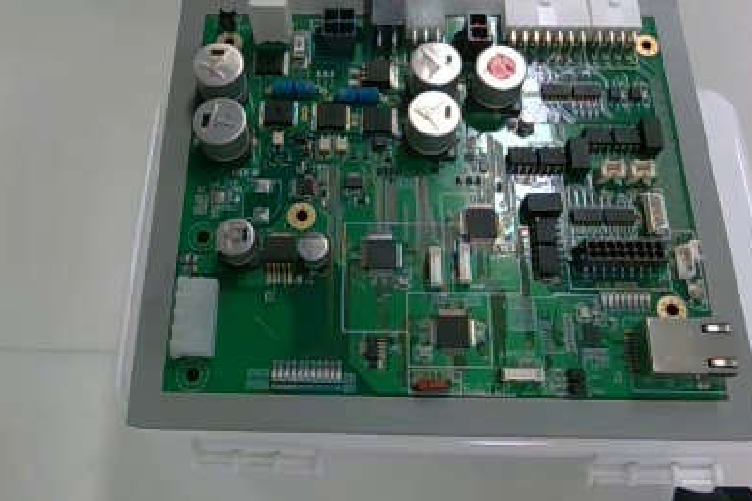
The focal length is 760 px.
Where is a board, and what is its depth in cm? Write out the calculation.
Location: (404, 283)
Opposite edges: (184, 205), (691, 211)
Span in the image = √((691 - 184)² + (211 - 205)²) = 507 px
Actual span ≈ 17.0 cm
Depth = focal length × actual span / span in the image = 760 × 17.0 / 507 = 25.5 cm
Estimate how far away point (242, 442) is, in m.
0.28
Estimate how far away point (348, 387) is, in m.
0.23
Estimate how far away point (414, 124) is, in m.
0.25
